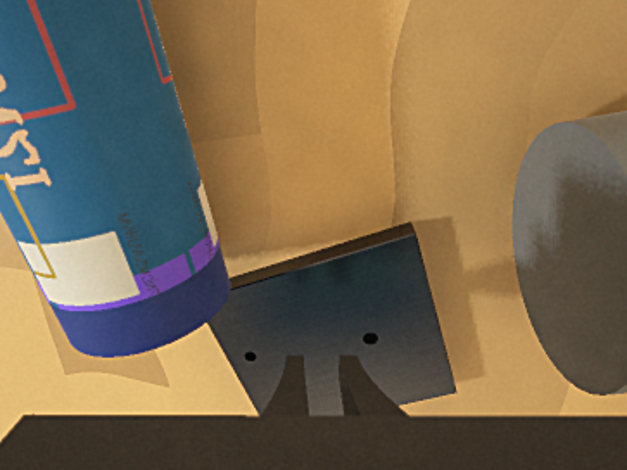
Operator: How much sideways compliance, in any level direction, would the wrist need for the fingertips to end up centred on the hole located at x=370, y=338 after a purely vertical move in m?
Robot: 0.021 m
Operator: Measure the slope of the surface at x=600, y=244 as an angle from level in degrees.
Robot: 90 deg
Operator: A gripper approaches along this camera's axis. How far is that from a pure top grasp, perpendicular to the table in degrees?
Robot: 25 deg
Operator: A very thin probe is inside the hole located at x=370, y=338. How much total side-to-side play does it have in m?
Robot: 0.006 m
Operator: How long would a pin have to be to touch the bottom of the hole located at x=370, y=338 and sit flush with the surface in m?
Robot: 0.004 m
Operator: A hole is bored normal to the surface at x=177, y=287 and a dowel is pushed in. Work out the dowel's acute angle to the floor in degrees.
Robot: 45 deg
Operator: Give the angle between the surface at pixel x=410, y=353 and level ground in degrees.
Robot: 0 deg
